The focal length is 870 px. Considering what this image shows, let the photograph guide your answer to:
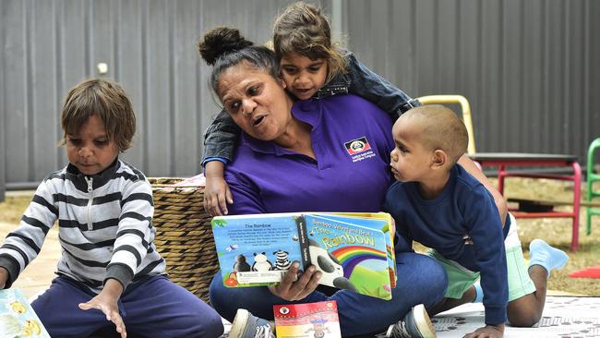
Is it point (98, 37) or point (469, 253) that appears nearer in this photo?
point (469, 253)

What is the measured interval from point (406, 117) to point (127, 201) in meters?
0.82

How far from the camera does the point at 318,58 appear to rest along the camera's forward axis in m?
2.66

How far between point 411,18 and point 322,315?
690 centimetres

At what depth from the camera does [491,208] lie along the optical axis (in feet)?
8.14

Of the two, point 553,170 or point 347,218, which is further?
point 553,170

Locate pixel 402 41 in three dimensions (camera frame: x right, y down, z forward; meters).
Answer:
(1.05, -1.32, 8.94)

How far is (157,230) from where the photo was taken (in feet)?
9.93

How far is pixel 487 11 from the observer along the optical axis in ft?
31.1

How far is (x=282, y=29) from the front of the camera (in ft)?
8.90

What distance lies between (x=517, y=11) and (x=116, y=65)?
15.3ft

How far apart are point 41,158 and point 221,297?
16.7 ft

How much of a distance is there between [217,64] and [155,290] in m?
0.71

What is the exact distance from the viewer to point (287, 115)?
2.65 meters

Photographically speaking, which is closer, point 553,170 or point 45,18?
point 45,18

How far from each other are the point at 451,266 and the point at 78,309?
3.72 feet

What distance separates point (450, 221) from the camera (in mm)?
2529

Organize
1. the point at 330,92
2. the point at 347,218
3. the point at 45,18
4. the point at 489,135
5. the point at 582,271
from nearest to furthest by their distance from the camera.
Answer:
the point at 347,218
the point at 330,92
the point at 582,271
the point at 45,18
the point at 489,135

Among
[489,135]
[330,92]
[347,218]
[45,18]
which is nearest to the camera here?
[347,218]

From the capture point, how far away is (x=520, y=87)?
9.79 m

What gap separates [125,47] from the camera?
7598mm

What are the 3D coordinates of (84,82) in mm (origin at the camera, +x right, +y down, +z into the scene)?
(-609, -244, 2453)

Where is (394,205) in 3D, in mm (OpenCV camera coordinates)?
(282, 109, 2588)
